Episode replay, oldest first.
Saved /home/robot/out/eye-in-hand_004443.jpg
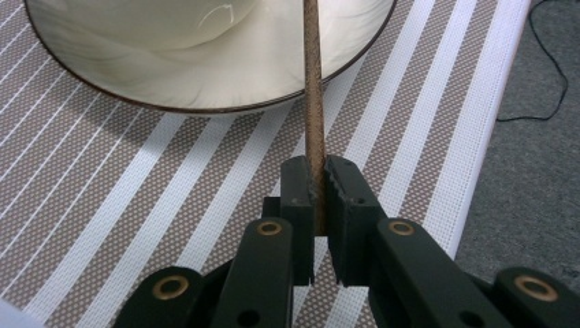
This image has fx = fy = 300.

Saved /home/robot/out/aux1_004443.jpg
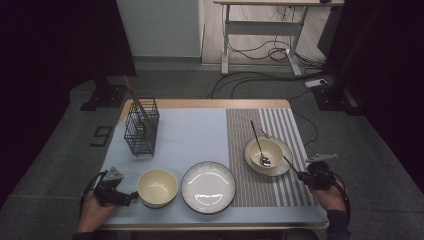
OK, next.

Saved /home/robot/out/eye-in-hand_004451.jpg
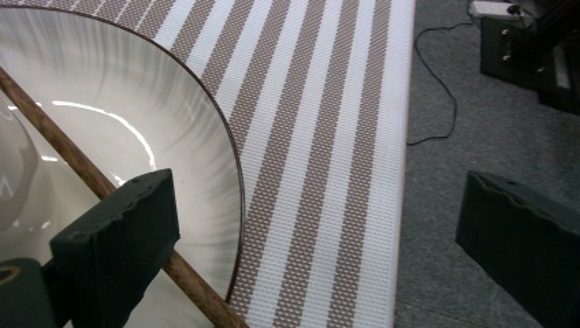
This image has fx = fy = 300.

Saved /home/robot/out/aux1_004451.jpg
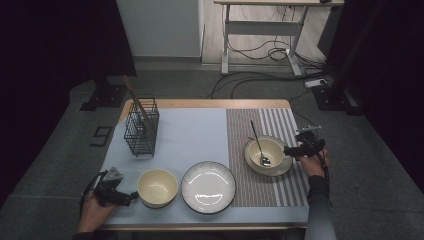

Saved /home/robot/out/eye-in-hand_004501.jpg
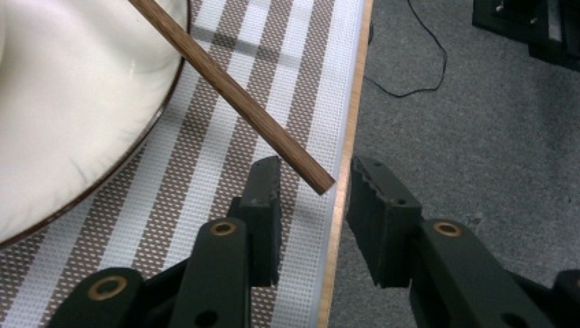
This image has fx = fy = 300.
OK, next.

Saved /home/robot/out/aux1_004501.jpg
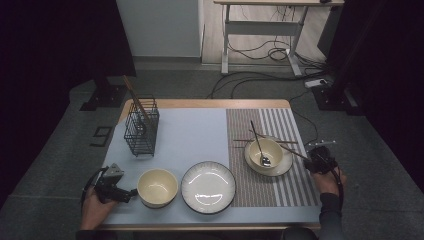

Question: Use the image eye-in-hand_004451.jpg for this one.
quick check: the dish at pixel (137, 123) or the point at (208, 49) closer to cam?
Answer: dish at pixel (137, 123)

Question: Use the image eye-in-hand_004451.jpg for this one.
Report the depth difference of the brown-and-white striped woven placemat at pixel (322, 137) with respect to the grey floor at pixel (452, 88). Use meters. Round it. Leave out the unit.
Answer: -0.89

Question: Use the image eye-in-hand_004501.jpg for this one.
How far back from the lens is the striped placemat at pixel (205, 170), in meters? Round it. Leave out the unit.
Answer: 0.13

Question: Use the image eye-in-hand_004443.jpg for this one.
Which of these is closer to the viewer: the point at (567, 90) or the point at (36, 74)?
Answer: point at (36, 74)

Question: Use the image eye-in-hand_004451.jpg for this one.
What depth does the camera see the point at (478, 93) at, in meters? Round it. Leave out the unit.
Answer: 1.05

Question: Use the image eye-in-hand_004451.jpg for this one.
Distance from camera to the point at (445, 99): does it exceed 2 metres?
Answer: no

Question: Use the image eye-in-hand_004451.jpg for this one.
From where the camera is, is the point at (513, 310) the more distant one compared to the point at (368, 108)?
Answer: yes

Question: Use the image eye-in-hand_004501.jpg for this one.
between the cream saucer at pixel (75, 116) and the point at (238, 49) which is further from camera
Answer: point at (238, 49)

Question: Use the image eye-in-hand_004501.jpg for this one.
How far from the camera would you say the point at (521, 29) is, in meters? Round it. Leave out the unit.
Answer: 1.08

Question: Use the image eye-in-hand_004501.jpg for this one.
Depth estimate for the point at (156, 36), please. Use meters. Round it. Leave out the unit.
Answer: 0.13

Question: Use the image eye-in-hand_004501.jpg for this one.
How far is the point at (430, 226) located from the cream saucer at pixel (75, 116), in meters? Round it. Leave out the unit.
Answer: 0.13

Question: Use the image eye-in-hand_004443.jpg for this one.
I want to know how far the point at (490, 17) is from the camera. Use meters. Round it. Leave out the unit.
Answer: 0.17

